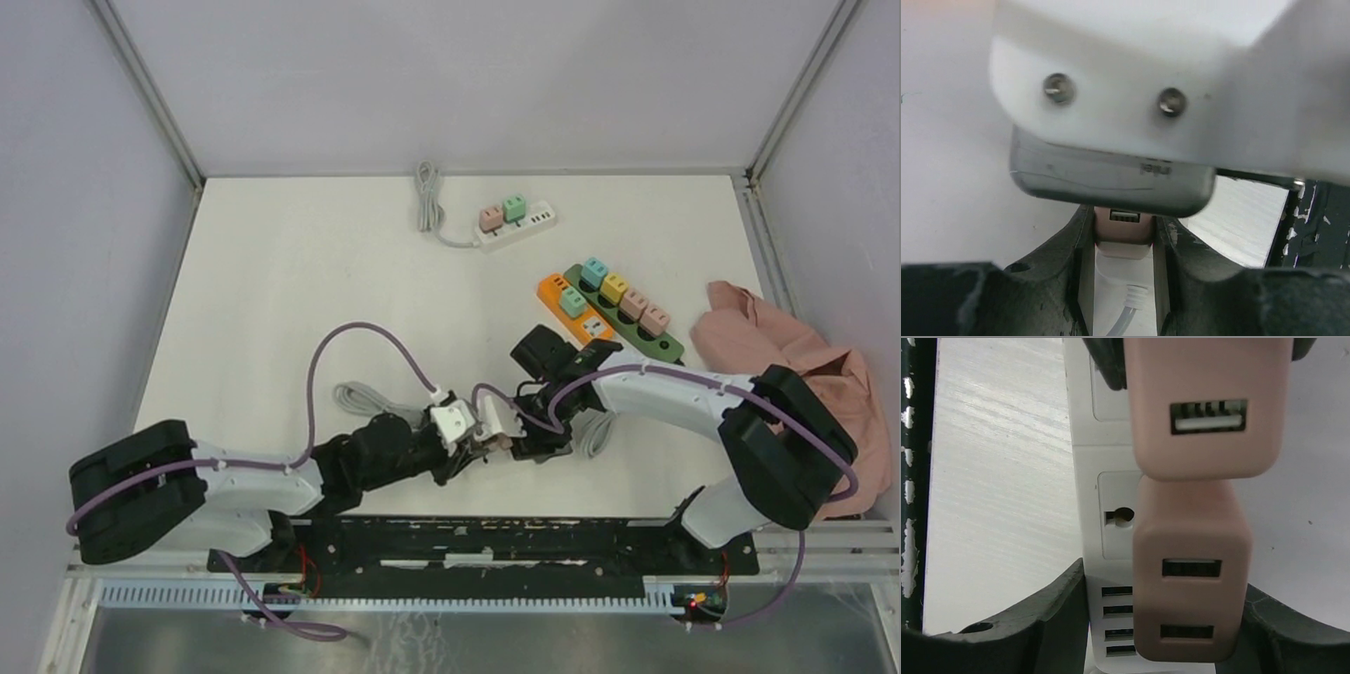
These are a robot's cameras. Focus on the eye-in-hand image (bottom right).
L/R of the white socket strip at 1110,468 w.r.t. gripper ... left
